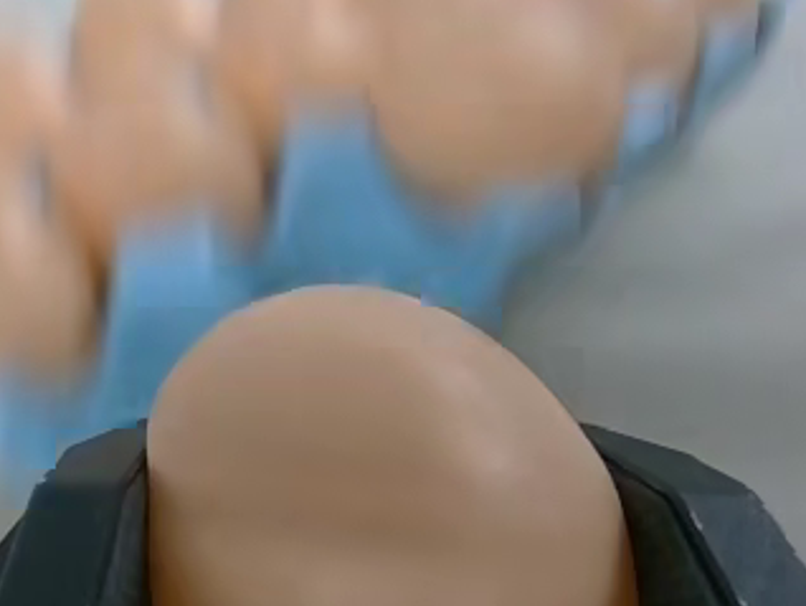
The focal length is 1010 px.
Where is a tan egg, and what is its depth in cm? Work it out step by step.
Position in the image: (396, 597)
Edges: (150, 572), (629, 563)
Apparent span = sqrt((629 - 150)**2 + (572 - 563)**2) = 479 px
Real span ~ 3.8 cm
Depth = focal length * real span / apparent span = 1010 * 3.8 / 479 = 8.0 cm
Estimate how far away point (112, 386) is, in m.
0.169
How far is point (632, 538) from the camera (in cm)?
7.9
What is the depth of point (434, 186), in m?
0.193
